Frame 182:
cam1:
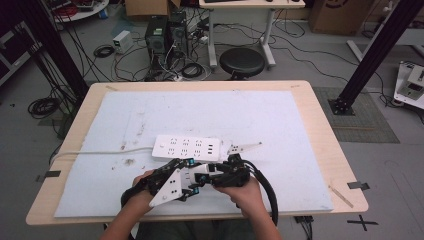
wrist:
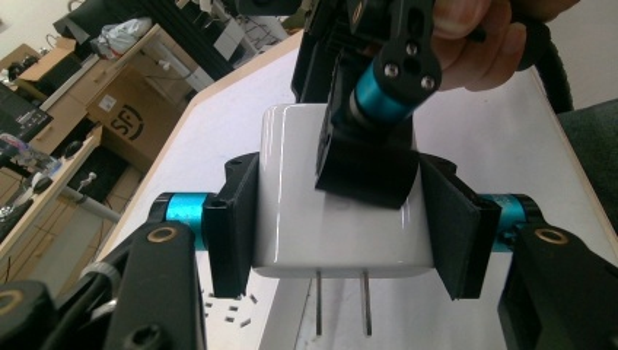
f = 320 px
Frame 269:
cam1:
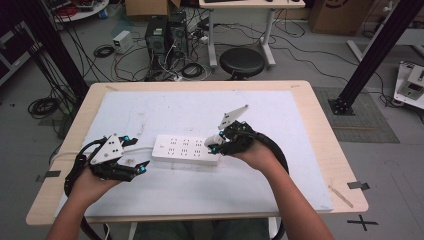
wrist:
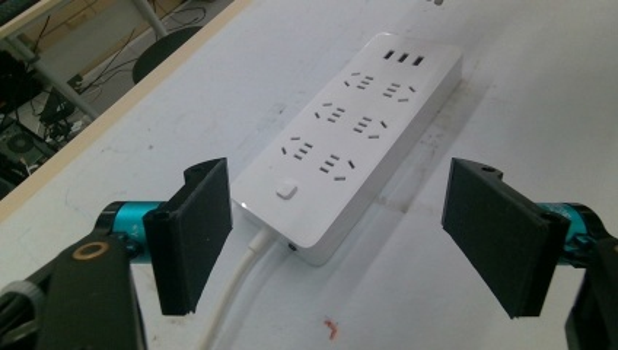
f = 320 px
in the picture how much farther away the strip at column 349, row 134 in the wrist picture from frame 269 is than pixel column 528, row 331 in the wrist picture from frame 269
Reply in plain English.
74 mm behind.
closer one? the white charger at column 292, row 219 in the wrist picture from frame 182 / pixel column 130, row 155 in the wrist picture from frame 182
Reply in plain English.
The white charger at column 292, row 219 in the wrist picture from frame 182 is nearer.
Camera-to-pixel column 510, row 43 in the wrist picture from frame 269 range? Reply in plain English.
Pixel column 510, row 43 in the wrist picture from frame 269 sits about 296 mm away.
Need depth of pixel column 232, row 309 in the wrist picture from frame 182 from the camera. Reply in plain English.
Its depth is about 195 mm.
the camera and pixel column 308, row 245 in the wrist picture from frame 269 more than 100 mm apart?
yes
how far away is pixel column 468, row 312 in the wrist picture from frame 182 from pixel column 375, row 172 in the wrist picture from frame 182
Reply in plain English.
I'd say 107 mm.
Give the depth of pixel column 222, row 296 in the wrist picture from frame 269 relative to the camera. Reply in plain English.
I'd estimate 210 mm.
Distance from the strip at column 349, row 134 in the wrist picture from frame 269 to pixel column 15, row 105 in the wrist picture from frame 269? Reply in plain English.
~2547 mm
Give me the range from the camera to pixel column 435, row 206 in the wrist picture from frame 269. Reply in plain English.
Around 218 mm.
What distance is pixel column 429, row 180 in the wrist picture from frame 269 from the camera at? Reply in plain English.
Around 232 mm.
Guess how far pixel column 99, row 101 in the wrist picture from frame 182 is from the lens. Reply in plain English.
Roughly 2248 mm from the viewpoint.
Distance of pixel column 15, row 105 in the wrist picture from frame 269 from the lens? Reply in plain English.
I'd estimate 1944 mm.
